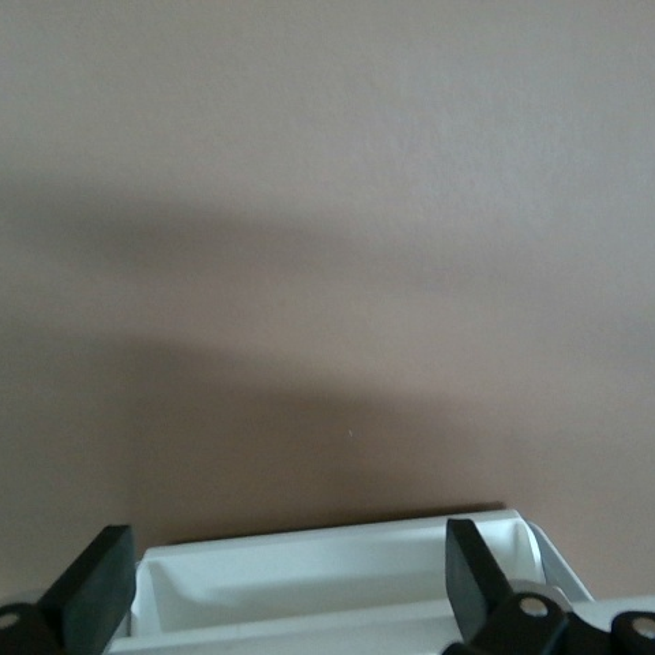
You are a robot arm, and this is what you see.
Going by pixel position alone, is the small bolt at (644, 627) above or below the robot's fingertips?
below
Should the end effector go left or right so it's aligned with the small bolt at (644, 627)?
right
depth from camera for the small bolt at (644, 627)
around 9.4 cm
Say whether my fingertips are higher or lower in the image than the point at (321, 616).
higher
